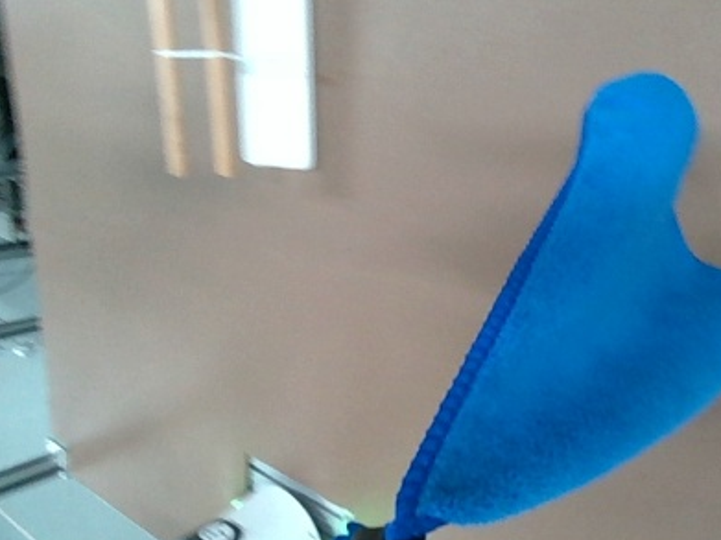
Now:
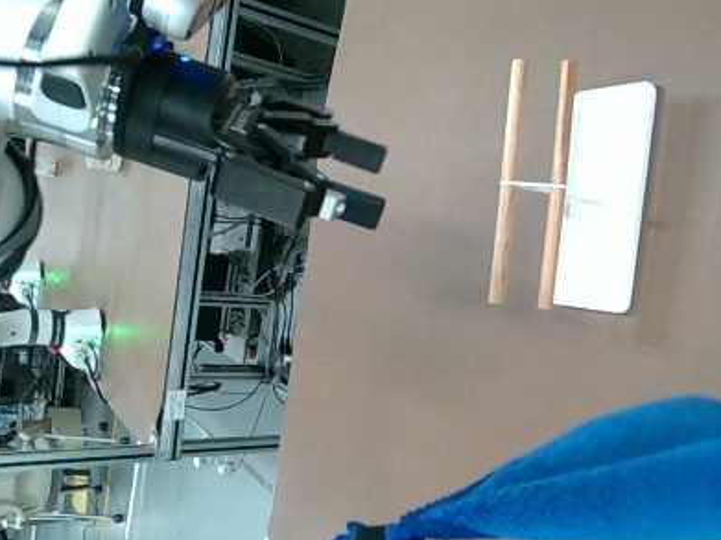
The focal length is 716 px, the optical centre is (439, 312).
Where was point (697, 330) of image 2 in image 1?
[369, 179]
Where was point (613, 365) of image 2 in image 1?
[309, 217]
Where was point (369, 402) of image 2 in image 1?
[113, 276]
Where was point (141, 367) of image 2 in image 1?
out of view
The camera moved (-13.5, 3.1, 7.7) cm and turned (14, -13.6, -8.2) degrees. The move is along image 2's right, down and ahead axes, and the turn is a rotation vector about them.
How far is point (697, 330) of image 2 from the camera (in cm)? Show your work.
In image 1: (369, 179)
Lens distortion: small
Corrected for the turn = (369, 179) rotated by (-14, 13.6, 8.2) degrees = (547, 359)
Disparity in x = 547 - 697 = -150 px
Pixels from centre = 547 - 439 = 108 px
Depth = (focal length · move right - pixels from centre · move ahead) / disparity = (716 · (-13.5) - 108 · 7.7) / (-150) = (-9666 - 831.6) / (-150) = -10497.6 / (-150) = 70.0 cm
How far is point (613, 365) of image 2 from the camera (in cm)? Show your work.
In image 1: (309, 217)
Lens distortion: small
Corrected for the turn = (309, 217) rotated by (-14, 13.6, 8.2) degrees = (483, 388)
Disparity in x = 483 - 613 = -130 px
Pixels from centre = 483 - 439 = 44 px
Depth = (focal length · move right - pixels from centre · move ahead) / disparity = (716 · (-13.5) - 44 · 7.7) / (-130) = (-9666 - 338.8) / (-130) = -10004.8 / (-130) = 77.0 cm
